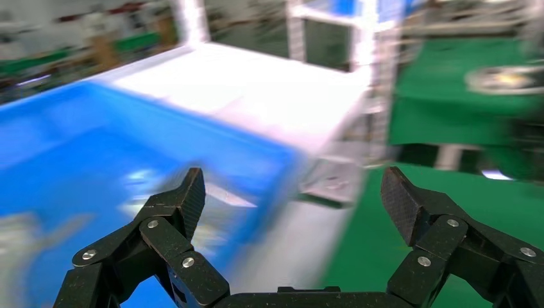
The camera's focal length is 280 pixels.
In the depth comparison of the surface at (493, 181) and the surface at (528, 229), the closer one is the surface at (528, 229).
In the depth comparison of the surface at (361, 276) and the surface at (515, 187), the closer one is the surface at (361, 276).
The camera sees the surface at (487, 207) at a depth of 60.2 centimetres.
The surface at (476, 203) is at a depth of 61.5 centimetres.
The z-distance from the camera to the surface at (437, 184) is 67.9 centimetres.
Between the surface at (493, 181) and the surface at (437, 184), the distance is 12.8 centimetres.
